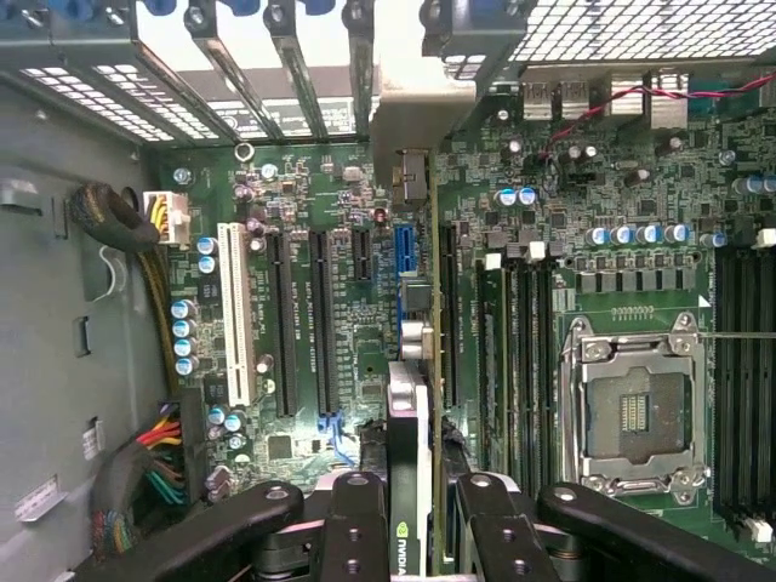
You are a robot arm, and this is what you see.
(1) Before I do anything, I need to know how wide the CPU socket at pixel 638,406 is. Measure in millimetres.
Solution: 78 millimetres.
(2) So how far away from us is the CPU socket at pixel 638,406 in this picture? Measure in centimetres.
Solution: 24.4 centimetres.
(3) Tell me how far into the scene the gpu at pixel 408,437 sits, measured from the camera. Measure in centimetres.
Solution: 13.2 centimetres.
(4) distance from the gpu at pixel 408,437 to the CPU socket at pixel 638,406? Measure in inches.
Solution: 6.6 inches.
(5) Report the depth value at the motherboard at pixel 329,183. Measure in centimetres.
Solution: 23.2 centimetres.
